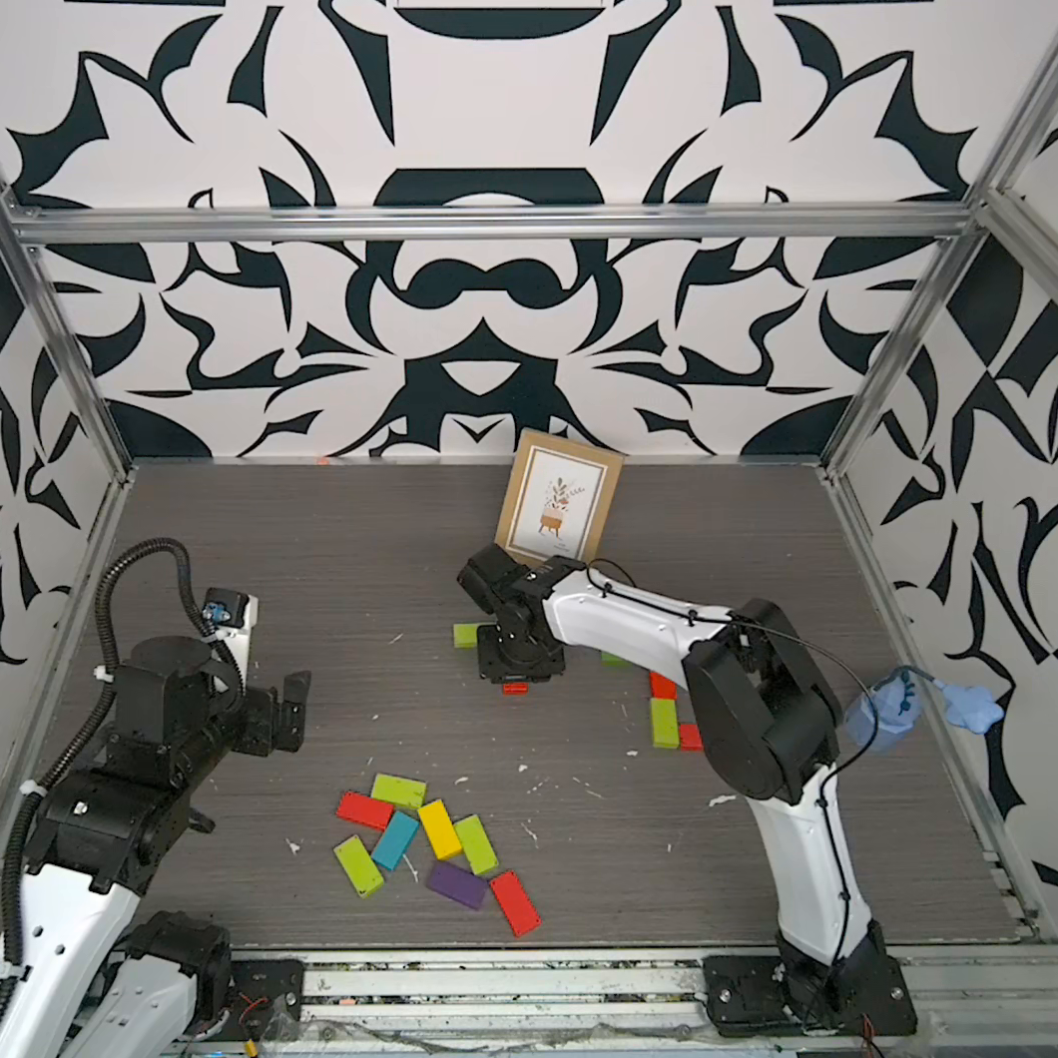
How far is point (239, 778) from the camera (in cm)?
90.3
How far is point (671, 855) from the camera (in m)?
0.85
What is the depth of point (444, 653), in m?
1.01
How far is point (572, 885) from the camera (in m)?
0.83
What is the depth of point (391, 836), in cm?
85.0
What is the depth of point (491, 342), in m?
1.10
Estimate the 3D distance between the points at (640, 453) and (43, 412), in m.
0.91
